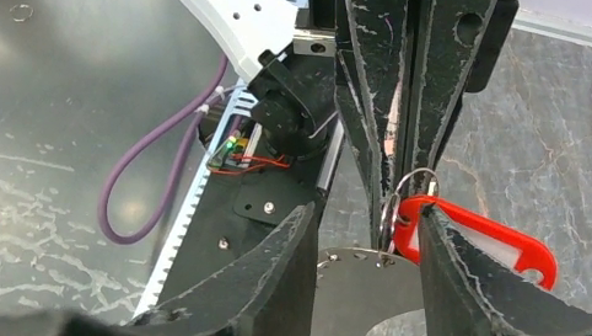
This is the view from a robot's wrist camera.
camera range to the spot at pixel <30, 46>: 0.620 m
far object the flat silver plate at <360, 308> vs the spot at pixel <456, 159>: The spot at pixel <456, 159>
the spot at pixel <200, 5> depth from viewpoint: 0.423 m
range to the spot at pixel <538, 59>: 0.597 m
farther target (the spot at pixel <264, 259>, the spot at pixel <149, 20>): The spot at pixel <149, 20>
